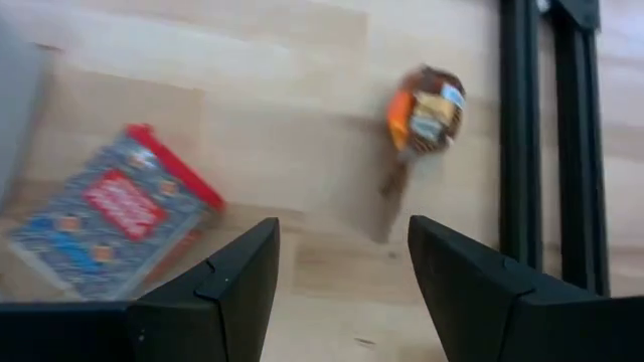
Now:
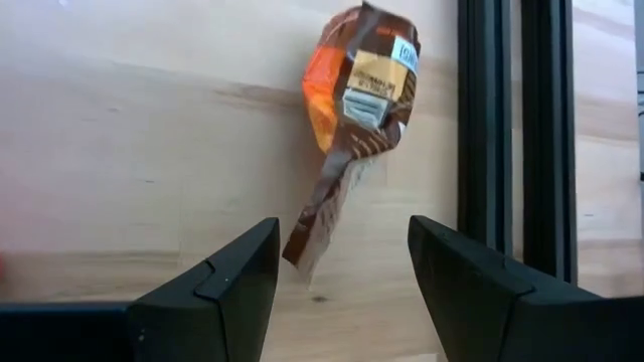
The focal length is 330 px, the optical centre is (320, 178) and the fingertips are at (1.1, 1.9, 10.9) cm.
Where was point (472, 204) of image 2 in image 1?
[510, 202]
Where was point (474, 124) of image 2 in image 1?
[513, 144]
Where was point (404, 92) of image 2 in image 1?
[452, 118]
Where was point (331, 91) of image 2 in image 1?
[404, 117]
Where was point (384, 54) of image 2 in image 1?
[439, 96]
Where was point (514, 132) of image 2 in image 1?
[547, 150]
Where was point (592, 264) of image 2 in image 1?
[627, 266]
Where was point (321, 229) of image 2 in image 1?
[391, 206]
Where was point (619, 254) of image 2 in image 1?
out of view
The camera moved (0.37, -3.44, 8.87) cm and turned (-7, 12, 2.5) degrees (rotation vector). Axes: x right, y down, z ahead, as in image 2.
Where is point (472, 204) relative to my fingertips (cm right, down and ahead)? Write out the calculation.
In image 1: (510, 202)
Lens distortion: small
With the camera's turn undone = (510, 202) rotated by (7, -12, -2.5) degrees = (427, 155)
Parallax in y = 155 - 204 = -49 px
Pixels from centre = 155 - 178 = -23 px
Depth = (focal length · move down - pixels from centre · move ahead) / parallax = (330 · (-3.44) - (-23) · 8.87) / (-49) = (-1135.2 - (-204.01)) / (-49) = -931.19 / (-49) = 19.0 cm
Right of the camera = (x - centre x) · depth / focal length = (472 - 320) · 19.0 / 330 = 8.8 cm
Down from the camera = (y - centre y) · depth / focal length = (204 - 178) · 19.0 / 330 = 1.5 cm
Offset = (right, down, depth) - fingertips = (8.8, 1.5, 19.0) - (1.1, 1.9, 10.9) = (7.7, -0.4, 8.1) cm
Between the fingers? no
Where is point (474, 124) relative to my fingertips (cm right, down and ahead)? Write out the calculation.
In image 1: (513, 144)
Lens distortion: small
With the camera's turn undone = (513, 144) rotated by (7, -12, -2.5) degrees = (430, 101)
Parallax in x = 430 - 474 = -44 px
Pixels from centre = 430 - 320 = 110 px
Depth = (focal length · move right - pixels from centre · move ahead) / parallax = (330 · 0.37 - 110 · 8.87) / (-44) = (122.1 - 975.7) / (-44) = -853.6 / (-44) = 19.4 cm
Right of the camera = (x - centre x) · depth / focal length = (474 - 320) · 19.4 / 330 = 9.1 cm
Down from the camera = (y - centre y) · depth / focal length = (124 - 178) · 19.4 / 330 = -3.2 cm
Offset = (right, down, depth) - fingertips = (9.1, -3.2, 19.4) - (1.1, 1.9, 10.9) = (8.0, -5.1, 8.5) cm
Between the fingers? no
